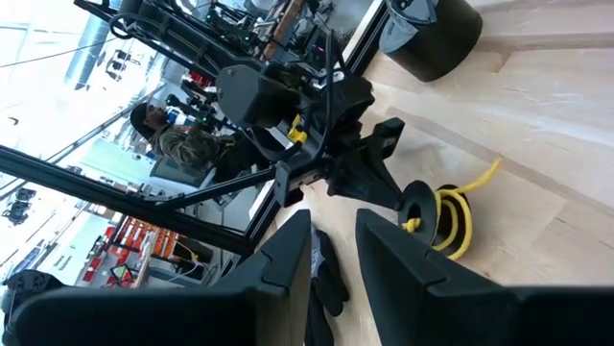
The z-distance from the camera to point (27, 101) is 3.564 m.
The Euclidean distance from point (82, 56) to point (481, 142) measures 4.925 m.
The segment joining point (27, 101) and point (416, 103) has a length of 4.657 m.
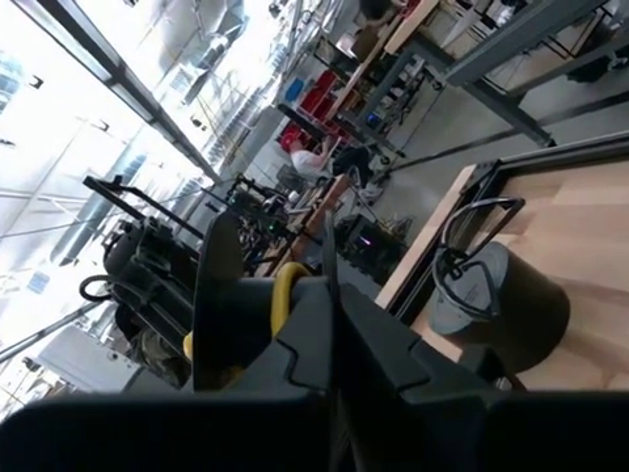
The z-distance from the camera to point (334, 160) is 4.343 m.
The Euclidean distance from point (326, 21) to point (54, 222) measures 3.879 m.
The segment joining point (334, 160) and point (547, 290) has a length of 4.038 m.
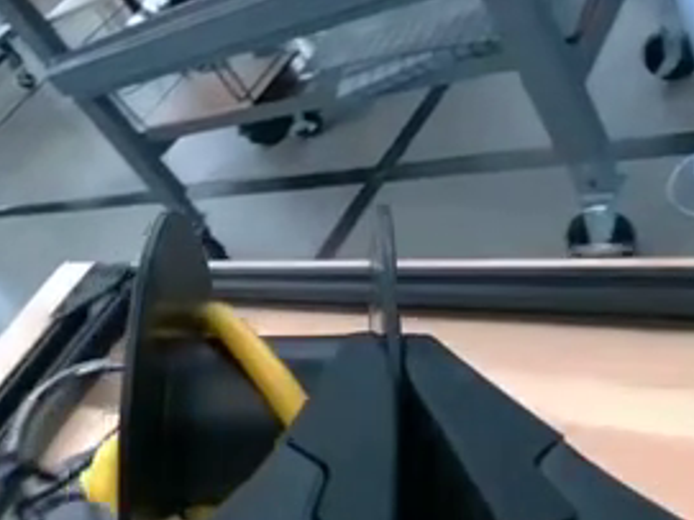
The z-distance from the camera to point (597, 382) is 0.371 m.
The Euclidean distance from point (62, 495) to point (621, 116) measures 1.763 m.
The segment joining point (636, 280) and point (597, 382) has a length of 0.050 m.
